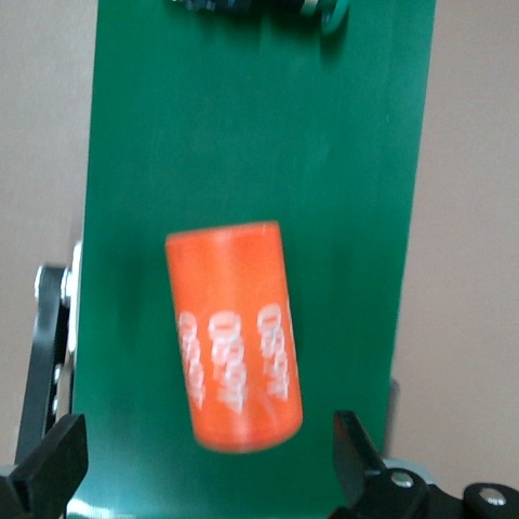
The horizontal offset in the image from the tool tip to the orange cylinder near (237, 334) is 1.0 cm right.
